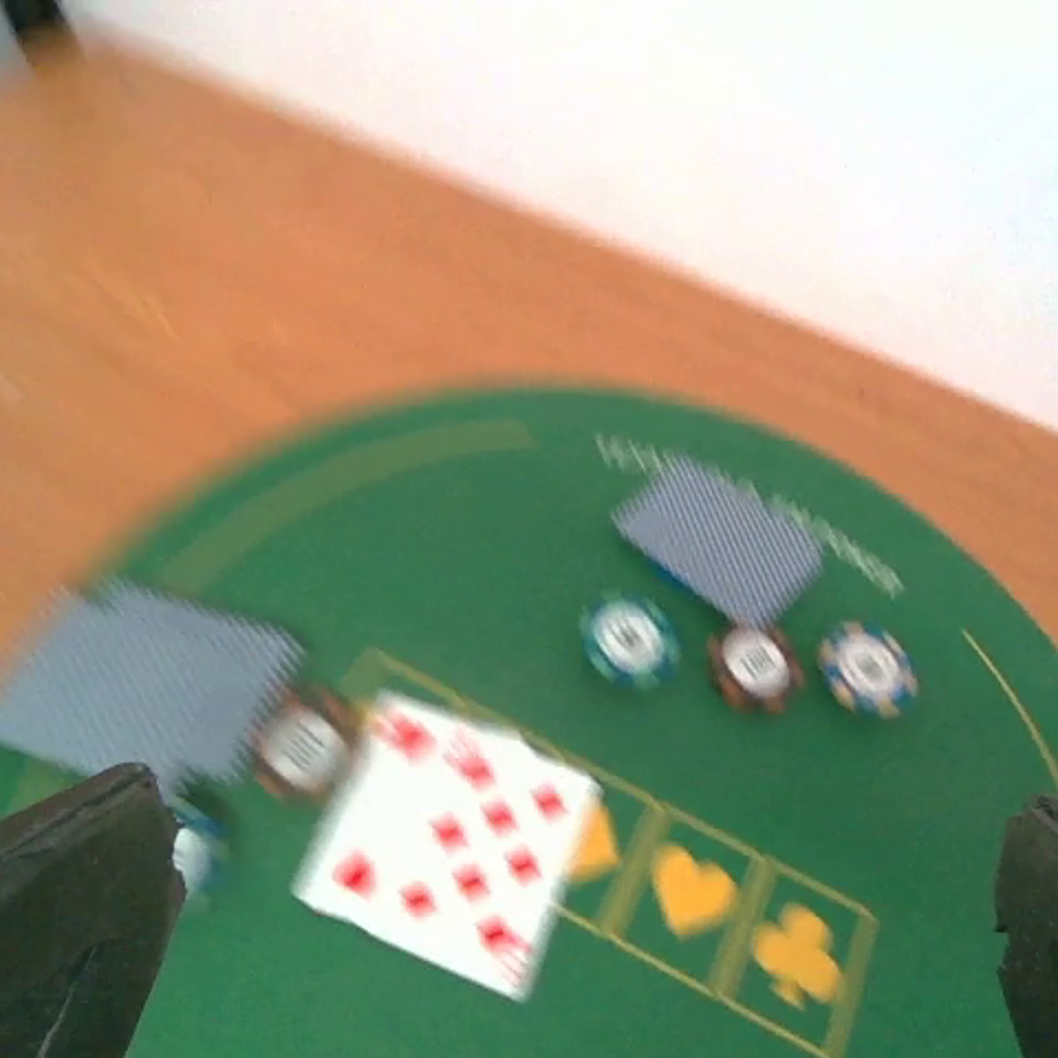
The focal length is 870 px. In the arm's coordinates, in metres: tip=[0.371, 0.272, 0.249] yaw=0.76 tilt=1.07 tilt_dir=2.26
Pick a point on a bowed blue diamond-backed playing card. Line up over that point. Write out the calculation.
Bowed blue diamond-backed playing card: pixel (706, 530)
Going straight down, the gripper lands at: (490, 1035)
Offset right in the picture ≈ 0.087 m
Offset up in the picture ≈ 0.215 m
Picture right, in the arm's axes = (cos(yaw), sin(yaw)) = (cos(0.76), sin(0.76)) = (0.725, 0.689)
Picture up, in the arm's axes = (-sin(yaw), cos(yaw)) = (-0.689, 0.725)
Move = offset right × picture right + offset up × picture up = 0.087 × (0.725, 0.689) + 0.215 × (-0.689, 0.725) = (-0.085, 0.216) m
Target = tip + move = (0.371, 0.272) + (-0.085, 0.216) = (0.286, 0.488) m
Length of the move = √((-0.085)² + 0.216²) = 0.232 m
Already lined up (within 0.02 m)? 0.232 ≥ 0.02, so no
